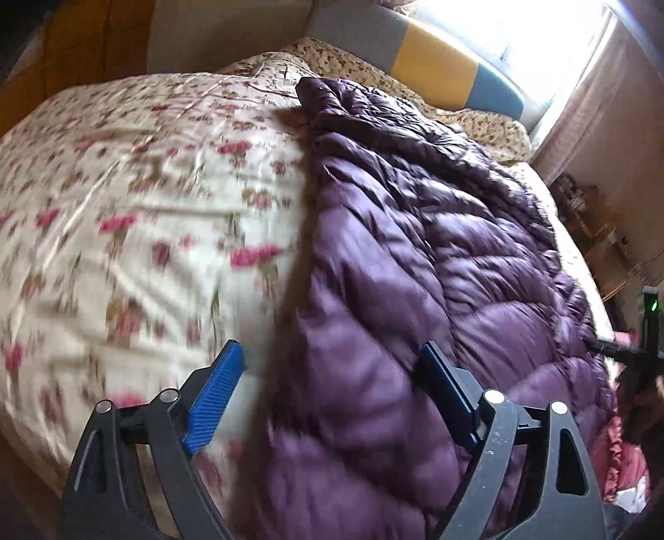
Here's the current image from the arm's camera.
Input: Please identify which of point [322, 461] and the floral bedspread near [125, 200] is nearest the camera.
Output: Point [322, 461]
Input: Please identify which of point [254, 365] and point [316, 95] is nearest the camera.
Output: Point [254, 365]
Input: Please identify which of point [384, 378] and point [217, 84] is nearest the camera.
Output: Point [384, 378]
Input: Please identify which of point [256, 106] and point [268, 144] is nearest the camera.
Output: Point [268, 144]
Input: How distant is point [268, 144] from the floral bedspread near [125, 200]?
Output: Around 13.9 cm
